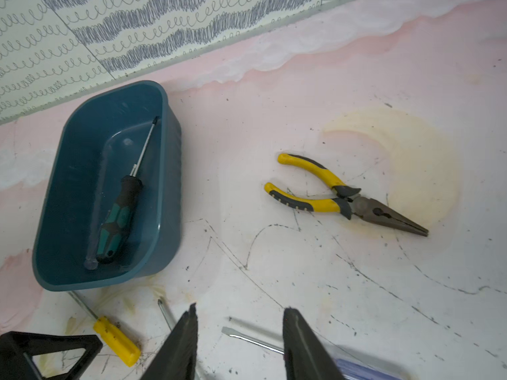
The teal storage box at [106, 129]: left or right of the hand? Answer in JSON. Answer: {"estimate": "left"}
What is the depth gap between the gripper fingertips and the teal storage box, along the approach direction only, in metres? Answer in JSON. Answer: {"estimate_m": 0.299}
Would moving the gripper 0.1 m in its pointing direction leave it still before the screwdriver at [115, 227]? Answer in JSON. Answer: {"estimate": true}
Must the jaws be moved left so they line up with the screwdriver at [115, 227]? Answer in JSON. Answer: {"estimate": true}
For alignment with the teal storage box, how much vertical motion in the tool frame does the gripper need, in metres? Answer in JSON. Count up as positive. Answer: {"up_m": 0.016}
